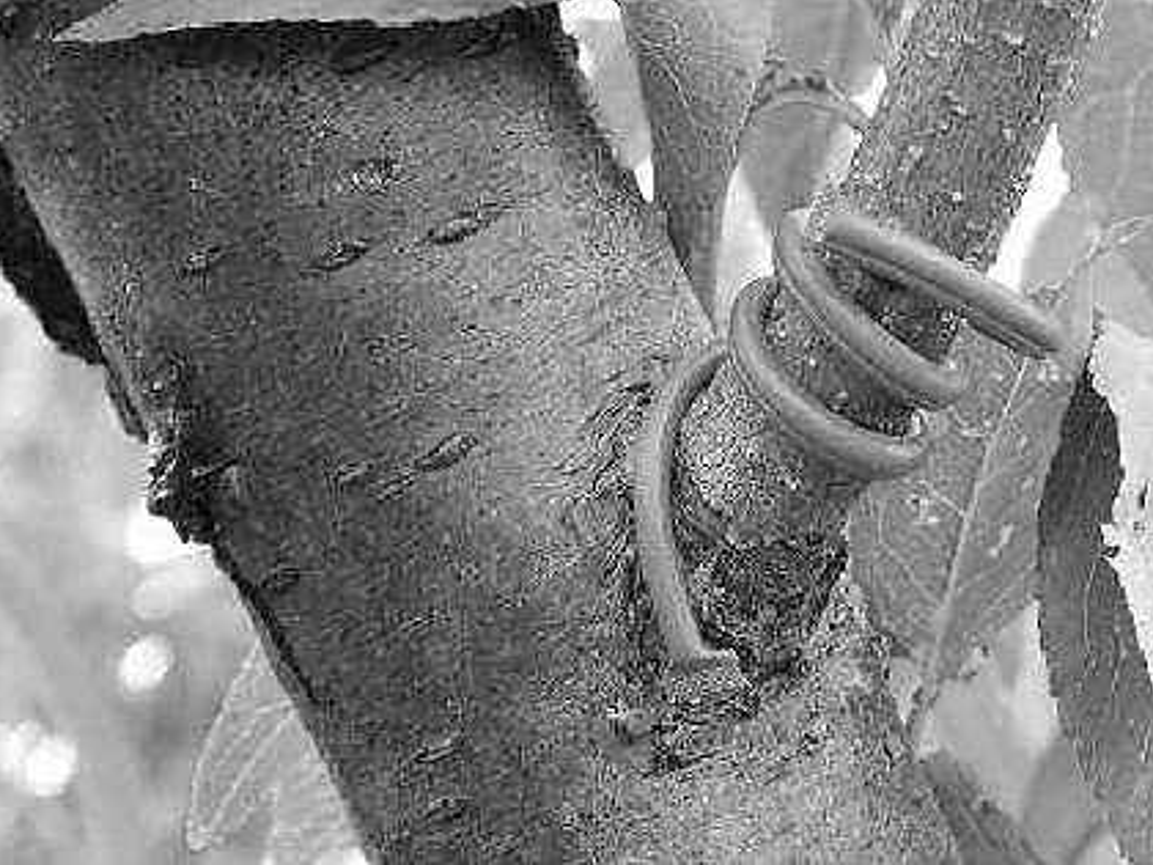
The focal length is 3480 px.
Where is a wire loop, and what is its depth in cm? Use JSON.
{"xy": [808, 407], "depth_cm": 25.5}
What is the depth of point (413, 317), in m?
0.26
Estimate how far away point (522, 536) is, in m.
0.26
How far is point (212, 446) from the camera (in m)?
0.26
